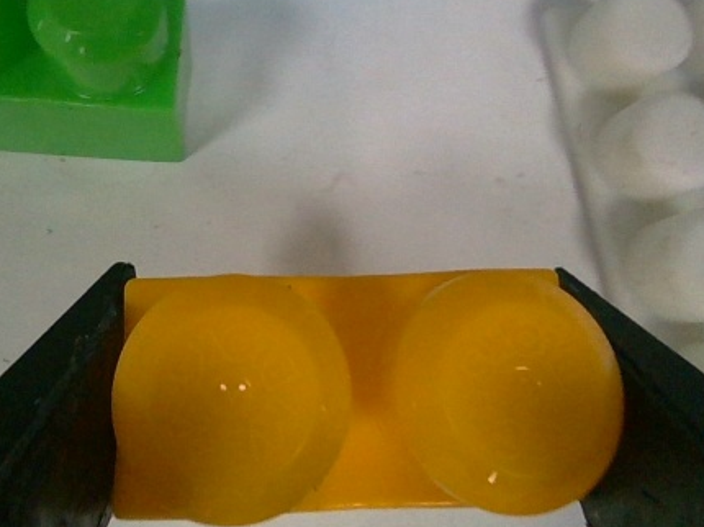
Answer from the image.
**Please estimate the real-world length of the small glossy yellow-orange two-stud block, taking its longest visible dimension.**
6 cm.

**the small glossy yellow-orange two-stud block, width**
3 cm.

